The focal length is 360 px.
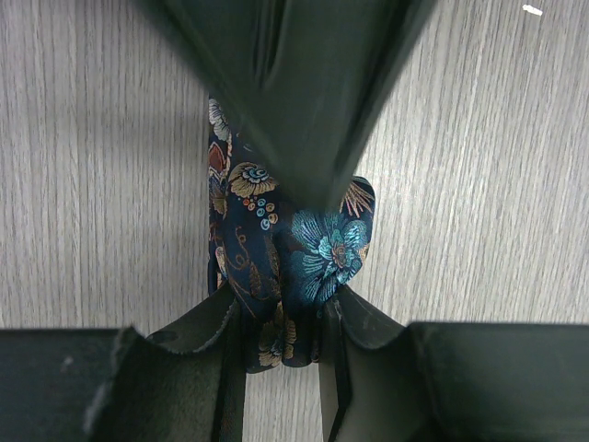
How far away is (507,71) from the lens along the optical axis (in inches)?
6.04

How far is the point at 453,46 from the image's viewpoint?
0.151 metres

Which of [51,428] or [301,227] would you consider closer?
[51,428]

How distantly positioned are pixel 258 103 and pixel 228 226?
40mm

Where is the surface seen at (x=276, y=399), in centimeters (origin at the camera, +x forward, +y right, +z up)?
(17.4, -0.9, -8.5)

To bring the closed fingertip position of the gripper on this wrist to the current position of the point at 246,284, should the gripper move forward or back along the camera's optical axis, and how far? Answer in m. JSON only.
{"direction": "back", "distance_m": 0.049}

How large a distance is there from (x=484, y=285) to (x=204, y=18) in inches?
6.38

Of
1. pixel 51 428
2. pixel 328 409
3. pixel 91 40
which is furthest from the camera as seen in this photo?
pixel 91 40

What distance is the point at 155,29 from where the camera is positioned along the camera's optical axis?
5.75 inches

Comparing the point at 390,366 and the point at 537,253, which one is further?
the point at 537,253

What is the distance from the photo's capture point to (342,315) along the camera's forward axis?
89mm

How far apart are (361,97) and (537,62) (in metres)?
0.131

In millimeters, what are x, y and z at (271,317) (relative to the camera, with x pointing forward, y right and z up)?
(102, -7, -26)

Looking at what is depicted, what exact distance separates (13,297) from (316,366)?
0.467 feet

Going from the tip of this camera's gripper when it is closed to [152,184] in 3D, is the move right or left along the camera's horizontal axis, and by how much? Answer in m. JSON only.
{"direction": "left", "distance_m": 0.059}

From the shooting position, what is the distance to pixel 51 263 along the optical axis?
16.0 centimetres

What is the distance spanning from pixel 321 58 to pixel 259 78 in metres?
0.012

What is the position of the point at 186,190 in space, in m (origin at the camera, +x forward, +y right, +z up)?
(0.157, -0.047, 0.014)

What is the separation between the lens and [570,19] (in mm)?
151

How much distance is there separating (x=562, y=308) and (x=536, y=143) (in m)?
0.081

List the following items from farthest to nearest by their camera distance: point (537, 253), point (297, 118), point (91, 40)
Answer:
1. point (537, 253)
2. point (91, 40)
3. point (297, 118)

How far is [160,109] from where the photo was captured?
0.496 feet

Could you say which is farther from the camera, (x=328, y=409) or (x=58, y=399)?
(x=328, y=409)

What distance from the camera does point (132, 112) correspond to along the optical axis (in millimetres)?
151

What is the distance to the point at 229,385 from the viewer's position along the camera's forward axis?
0.243ft

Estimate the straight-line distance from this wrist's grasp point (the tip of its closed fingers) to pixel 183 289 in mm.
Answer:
51

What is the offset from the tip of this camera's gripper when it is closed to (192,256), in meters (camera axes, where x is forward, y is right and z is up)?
(0.012, -0.042, 0.003)
